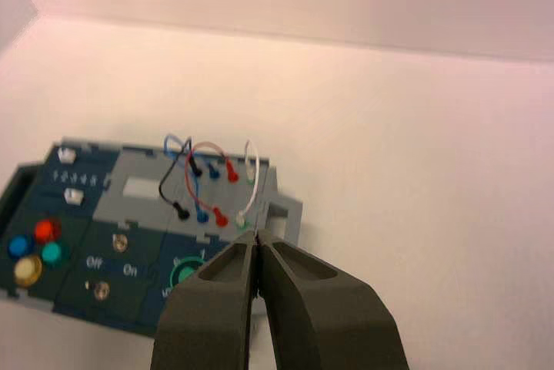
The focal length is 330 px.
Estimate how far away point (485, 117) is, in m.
0.473
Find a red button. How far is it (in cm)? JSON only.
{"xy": [48, 227], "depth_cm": 38.2}
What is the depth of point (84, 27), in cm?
74.4
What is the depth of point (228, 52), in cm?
62.6
